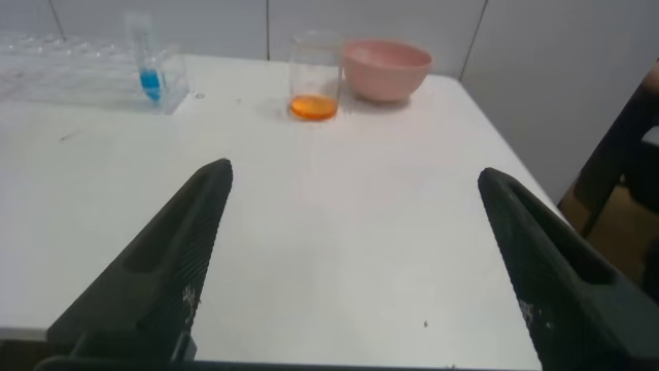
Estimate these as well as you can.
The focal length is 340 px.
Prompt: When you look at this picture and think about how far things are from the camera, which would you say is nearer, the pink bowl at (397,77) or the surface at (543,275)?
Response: The surface at (543,275) is the nearer one.

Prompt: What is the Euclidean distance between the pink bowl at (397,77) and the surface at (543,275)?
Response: It comes to 449 mm.

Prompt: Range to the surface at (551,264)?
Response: Depth: 79 mm.

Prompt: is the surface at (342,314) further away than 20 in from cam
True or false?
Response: false

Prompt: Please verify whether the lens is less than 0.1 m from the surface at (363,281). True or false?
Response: false

